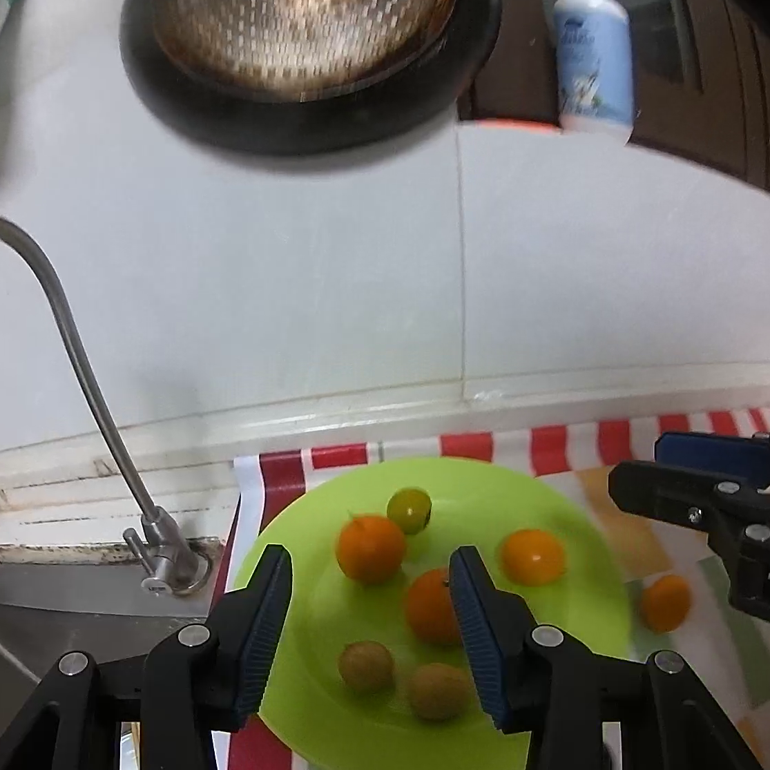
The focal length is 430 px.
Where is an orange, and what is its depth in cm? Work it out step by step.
Pixel: (369, 545)
Endpoints: (335, 549), (405, 549)
Apparent span = 405 − 335 = 70 px
True span ≈ 3.8 cm
Distance = focal length × true span ÷ apparent span = 430 × 3.8 ÷ 70 = 23.3 cm
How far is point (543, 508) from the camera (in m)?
0.253
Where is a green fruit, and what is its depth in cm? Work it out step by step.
Pixel: (411, 507)
Endpoints: (395, 493), (427, 525)
Apparent span = √((427 − 395)² + (525 − 493)²) = 45 px
True span ≈ 2.7 cm
Distance = focal length × true span ÷ apparent span = 430 × 2.7 ÷ 45 = 25.8 cm
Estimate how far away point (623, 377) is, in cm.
31.2
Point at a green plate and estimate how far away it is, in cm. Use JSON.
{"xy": [365, 741], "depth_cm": 15.4}
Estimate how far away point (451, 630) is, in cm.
18.6
